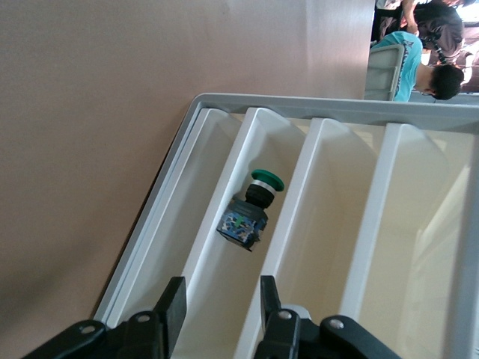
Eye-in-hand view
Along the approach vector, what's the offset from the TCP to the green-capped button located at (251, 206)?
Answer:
about 4.7 inches
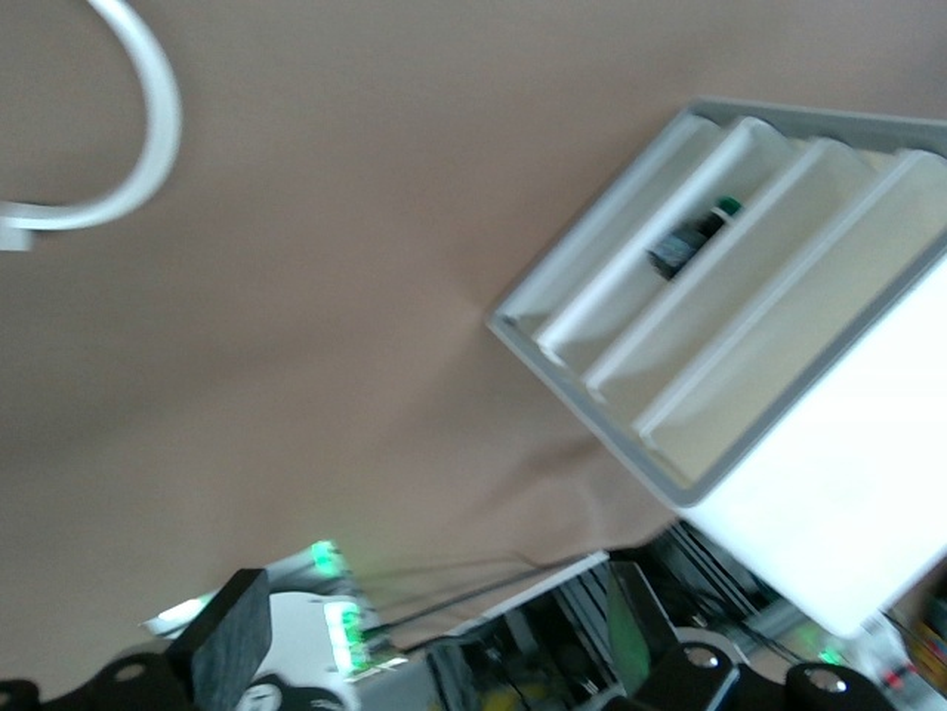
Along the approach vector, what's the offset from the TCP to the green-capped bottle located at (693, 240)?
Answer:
about 12.2 inches
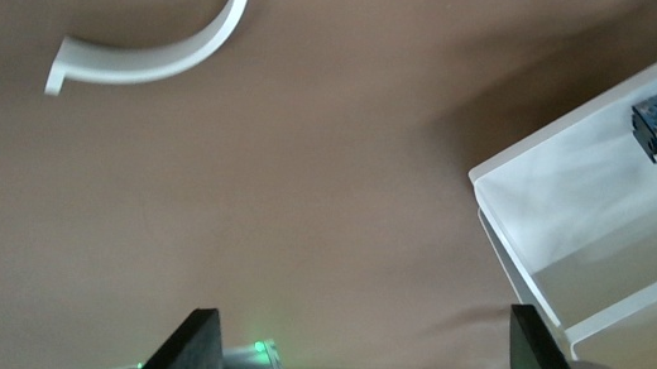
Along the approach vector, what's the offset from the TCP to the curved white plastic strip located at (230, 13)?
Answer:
about 5.7 inches
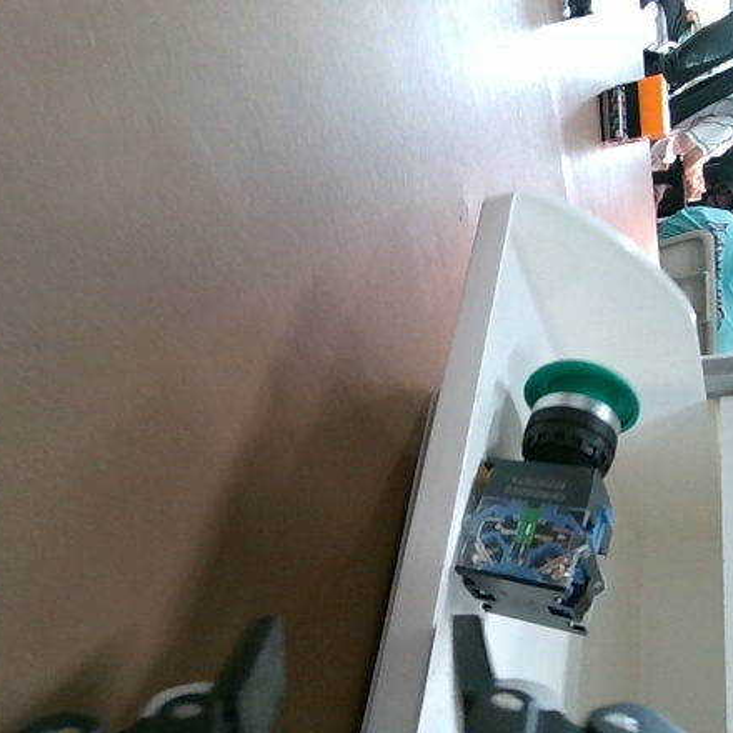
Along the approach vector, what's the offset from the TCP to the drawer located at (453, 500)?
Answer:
about 1.3 inches
